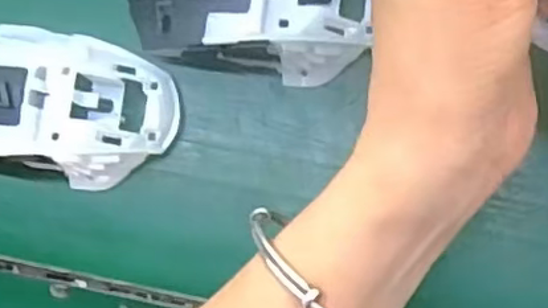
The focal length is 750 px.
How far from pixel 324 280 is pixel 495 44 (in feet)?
0.291

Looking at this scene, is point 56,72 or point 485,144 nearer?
point 485,144

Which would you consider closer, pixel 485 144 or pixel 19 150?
pixel 485 144

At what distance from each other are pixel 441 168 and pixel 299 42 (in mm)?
129

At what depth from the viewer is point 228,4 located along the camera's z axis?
0.322 metres

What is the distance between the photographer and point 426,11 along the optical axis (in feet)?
0.683

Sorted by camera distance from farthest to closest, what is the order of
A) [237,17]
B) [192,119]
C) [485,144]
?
[192,119], [237,17], [485,144]

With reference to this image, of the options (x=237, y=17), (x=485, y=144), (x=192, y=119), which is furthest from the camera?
(x=192, y=119)

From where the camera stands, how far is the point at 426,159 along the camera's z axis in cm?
21.2

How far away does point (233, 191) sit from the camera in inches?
13.56

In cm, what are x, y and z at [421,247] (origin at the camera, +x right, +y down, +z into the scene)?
(4.7, 3.0, 23.5)

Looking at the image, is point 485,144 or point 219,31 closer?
point 485,144

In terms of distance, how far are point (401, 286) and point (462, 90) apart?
75mm

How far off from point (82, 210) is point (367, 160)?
17.9cm

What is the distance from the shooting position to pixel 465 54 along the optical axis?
0.658 feet

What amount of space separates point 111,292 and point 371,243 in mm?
167

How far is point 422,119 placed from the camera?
0.211m

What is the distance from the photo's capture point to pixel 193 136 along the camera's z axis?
0.353m

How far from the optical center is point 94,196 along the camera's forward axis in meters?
0.358

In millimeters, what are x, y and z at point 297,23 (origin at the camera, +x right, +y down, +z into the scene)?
(10, -55, 322)

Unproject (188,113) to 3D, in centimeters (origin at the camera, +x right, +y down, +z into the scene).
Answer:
(-3.9, -1.9, 35.5)

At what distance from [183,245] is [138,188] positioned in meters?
0.034

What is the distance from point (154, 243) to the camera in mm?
352
